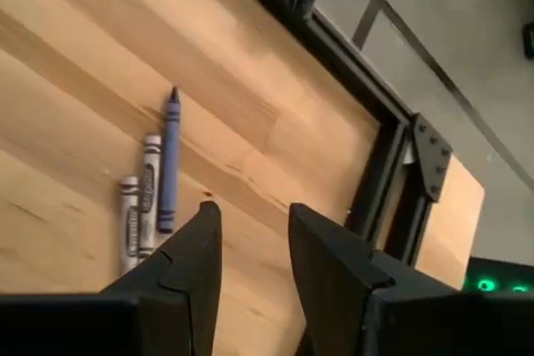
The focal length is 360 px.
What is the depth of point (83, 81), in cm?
20.5
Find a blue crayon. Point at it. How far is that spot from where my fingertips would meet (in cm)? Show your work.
Where the fingertips would meet: pixel (261, 217), depth ≈ 10.9 cm
Blue crayon: pixel (171, 141), depth ≈ 22.2 cm
Forward = object depth − fingertip depth = 22.2 − 10.9 = 11.3 cm
Right of the fingertips ≈ -4.4 cm
Down from the fingertips ≈ -2.8 cm
Straight-line distance = √(forward² + right² + down²) = √(11.3² + (-4.4)² + (-2.8)²) = 12.4 cm
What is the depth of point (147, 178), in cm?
21.6
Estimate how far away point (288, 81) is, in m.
0.281
